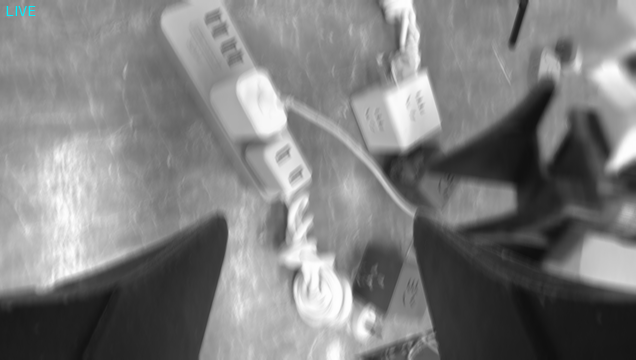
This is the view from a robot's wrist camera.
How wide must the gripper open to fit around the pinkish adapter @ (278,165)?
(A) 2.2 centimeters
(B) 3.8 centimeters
B
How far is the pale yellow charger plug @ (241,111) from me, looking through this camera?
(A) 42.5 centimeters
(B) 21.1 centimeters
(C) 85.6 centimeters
B
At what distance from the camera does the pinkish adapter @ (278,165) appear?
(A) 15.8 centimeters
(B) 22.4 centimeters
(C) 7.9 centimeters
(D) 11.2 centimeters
B
